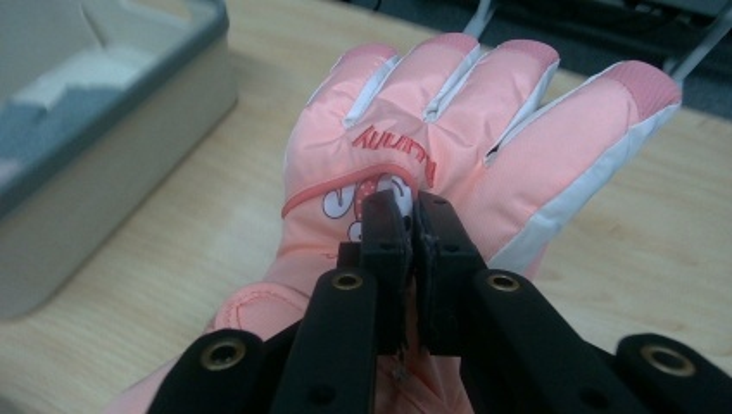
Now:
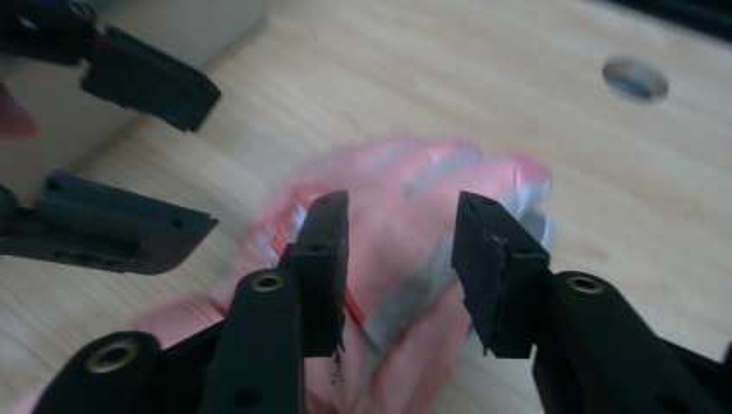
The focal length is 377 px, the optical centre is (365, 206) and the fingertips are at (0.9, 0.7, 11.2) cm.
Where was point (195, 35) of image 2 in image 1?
[181, 126]
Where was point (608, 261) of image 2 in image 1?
[561, 281]
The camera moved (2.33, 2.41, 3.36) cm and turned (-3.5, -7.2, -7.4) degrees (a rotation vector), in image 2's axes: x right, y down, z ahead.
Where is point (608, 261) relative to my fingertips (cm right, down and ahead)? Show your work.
Same point in image 1: (561, 281)
Lens distortion: small
Corrected for the turn = (561, 281) rotated by (3.5, 7.2, 7.4) degrees = (612, 291)
Parallax in y = 291 - 261 = 30 px
Pixels from centre = 291 - 206 = 85 px
Depth = (focal length · move down - pixels from centre · move ahead) / parallax = (377 · 2.41 - 85 · 3.36) / 30 = (908.57 - 285.6) / 30 = 622.97 / 30 = 20.8 cm
Right of the camera ≈ 13.6 cm
Down from the camera ≈ 3.1 cm
From the fingertips = (right, down, depth) - fingertips = (13.6, 3.1, 20.8) - (0.9, 0.7, 11.2) = (12.7, 2.4, 9.6) cm
Is that point where the fingertips would close? no
